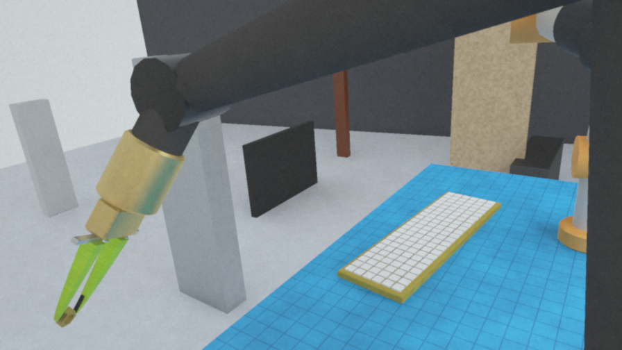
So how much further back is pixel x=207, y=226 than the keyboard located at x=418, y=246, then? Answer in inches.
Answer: 30.5 in.
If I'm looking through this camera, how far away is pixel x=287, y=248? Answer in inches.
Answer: 84.1 in.
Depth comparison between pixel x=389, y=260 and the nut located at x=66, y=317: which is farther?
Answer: Pixel x=389, y=260.
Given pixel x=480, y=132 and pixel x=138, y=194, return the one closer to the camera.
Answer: Pixel x=138, y=194.
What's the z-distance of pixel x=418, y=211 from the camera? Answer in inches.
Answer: 38.1 in.
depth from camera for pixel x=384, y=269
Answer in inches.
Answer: 28.5 in.
